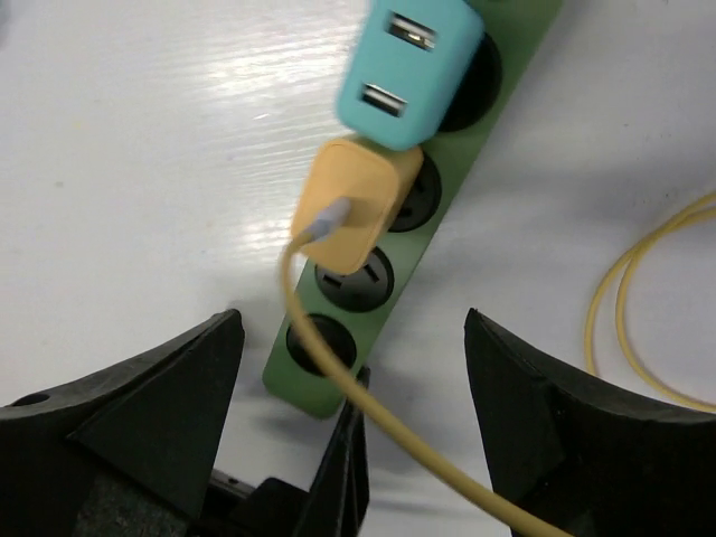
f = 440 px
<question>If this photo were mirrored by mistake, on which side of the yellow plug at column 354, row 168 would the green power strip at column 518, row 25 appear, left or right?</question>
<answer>left</answer>
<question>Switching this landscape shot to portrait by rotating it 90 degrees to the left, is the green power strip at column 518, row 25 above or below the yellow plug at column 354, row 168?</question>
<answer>above</answer>
